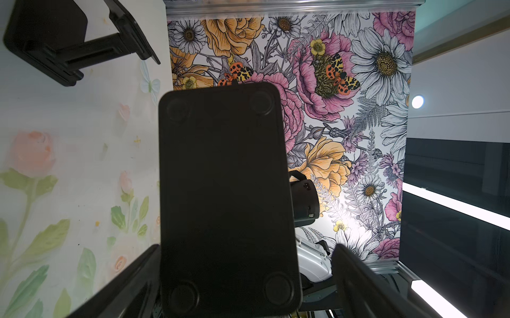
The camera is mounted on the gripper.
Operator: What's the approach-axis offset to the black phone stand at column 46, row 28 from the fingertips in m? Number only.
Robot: 0.194
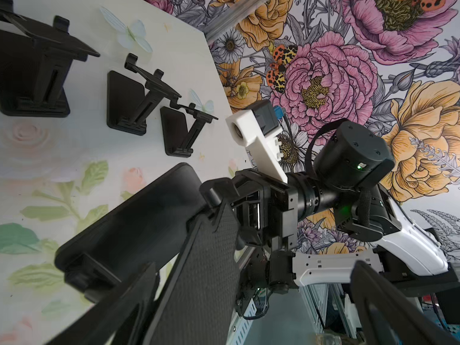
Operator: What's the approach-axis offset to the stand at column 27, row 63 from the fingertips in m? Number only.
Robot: 0.257
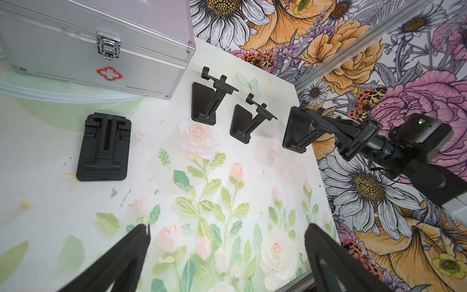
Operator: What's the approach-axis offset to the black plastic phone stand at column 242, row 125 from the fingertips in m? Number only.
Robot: 0.431
